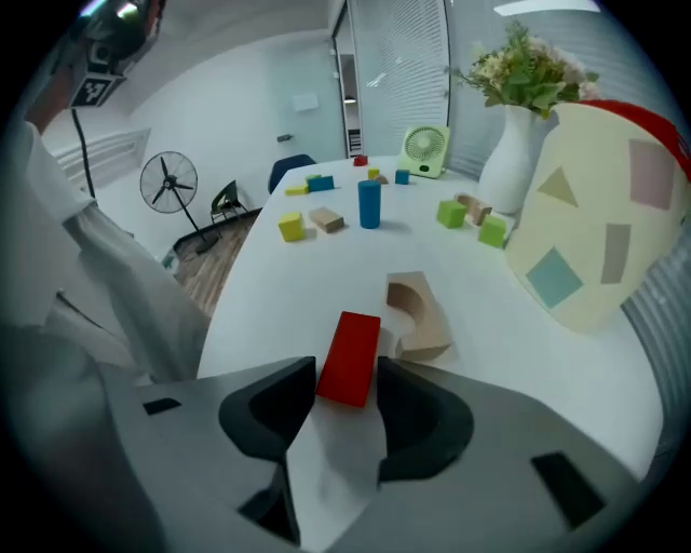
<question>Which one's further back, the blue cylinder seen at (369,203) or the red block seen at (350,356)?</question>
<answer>The blue cylinder.</answer>
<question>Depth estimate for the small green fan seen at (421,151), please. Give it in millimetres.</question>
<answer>374 mm.</answer>
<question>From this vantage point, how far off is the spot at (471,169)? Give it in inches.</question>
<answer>15.9 in.</answer>
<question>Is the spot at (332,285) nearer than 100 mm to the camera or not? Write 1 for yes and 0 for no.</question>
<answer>0</answer>
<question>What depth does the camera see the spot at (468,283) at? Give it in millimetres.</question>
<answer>143 mm.</answer>
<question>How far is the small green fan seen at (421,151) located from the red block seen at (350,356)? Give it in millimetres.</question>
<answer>536 mm.</answer>
